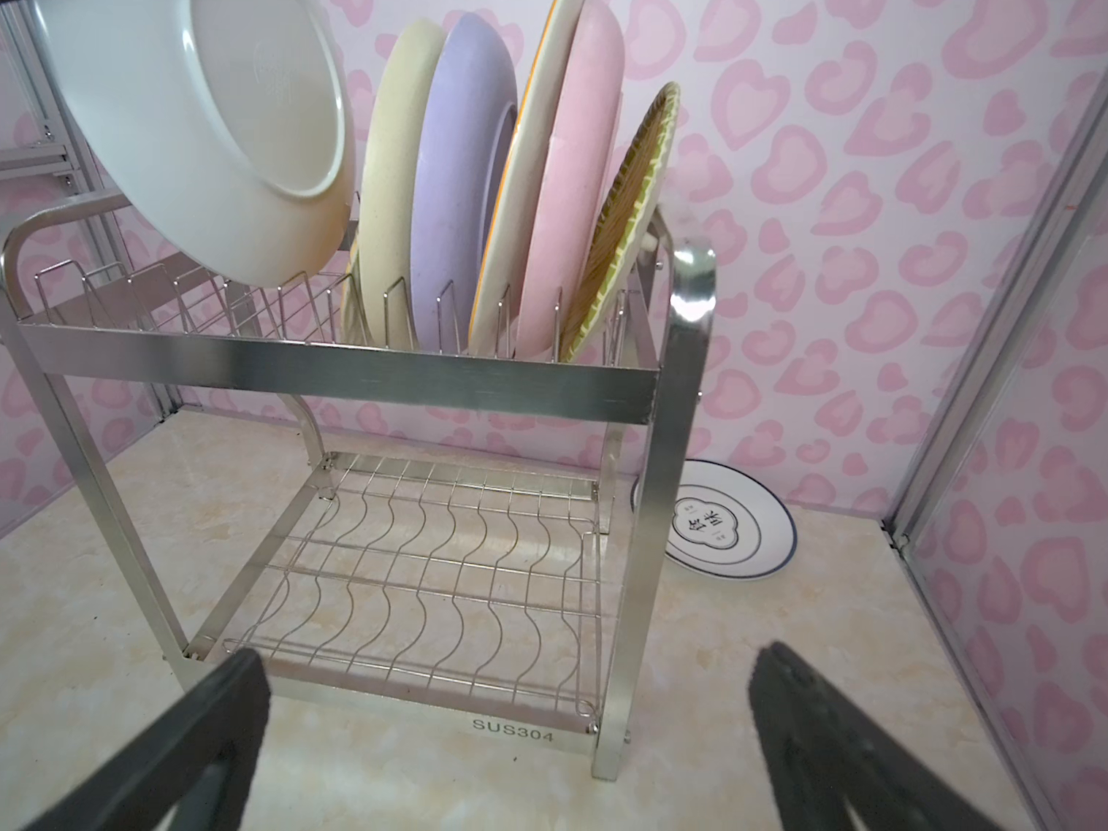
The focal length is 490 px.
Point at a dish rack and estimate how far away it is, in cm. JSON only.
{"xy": [420, 595], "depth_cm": 55.7}
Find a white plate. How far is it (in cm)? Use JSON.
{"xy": [186, 44], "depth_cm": 20.4}
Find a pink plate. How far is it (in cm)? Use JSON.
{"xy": [586, 117], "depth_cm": 22.2}
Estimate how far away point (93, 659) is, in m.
0.497
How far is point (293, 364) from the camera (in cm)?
25.9
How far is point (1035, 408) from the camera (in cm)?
50.4
